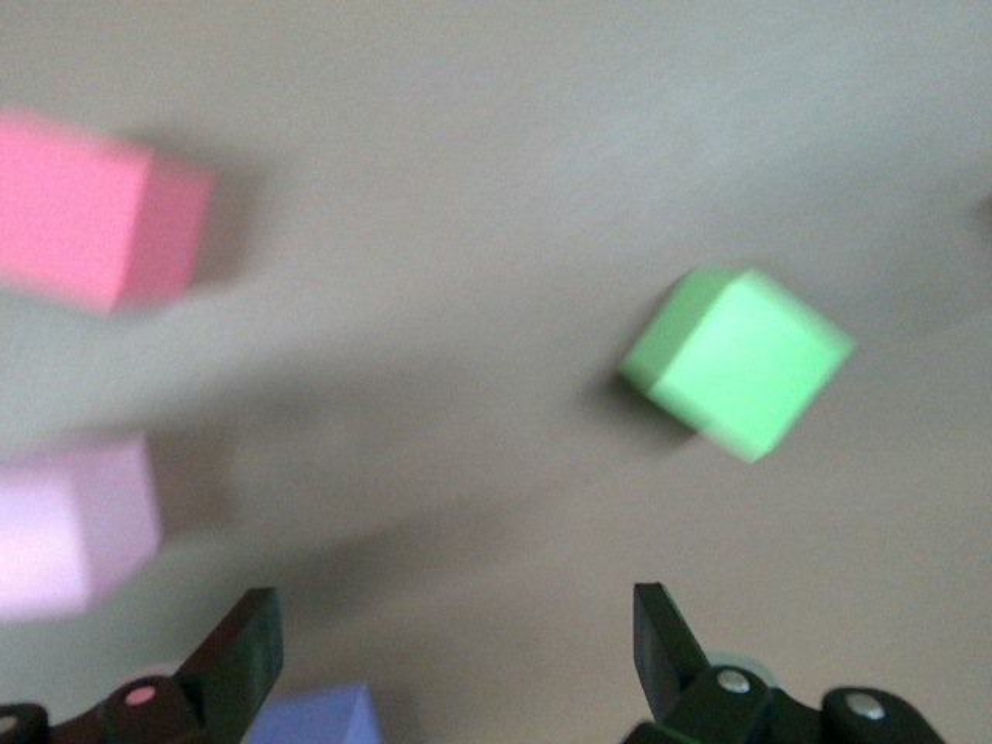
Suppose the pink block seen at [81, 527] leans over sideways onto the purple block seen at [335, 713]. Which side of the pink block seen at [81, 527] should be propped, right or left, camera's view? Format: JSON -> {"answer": "right"}
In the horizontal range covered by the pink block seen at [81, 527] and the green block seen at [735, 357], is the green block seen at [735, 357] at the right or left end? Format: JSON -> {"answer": "right"}
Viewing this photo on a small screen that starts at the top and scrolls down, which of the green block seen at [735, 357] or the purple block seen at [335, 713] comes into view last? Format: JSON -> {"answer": "the purple block"}
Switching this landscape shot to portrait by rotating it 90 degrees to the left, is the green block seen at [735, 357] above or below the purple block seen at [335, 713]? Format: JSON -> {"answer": "above"}
